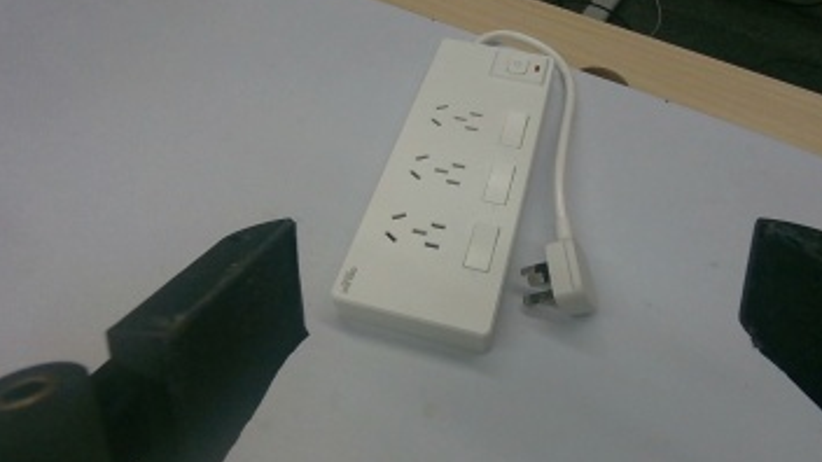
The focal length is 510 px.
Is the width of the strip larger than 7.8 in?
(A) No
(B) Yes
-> A
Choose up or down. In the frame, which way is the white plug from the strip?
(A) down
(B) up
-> A
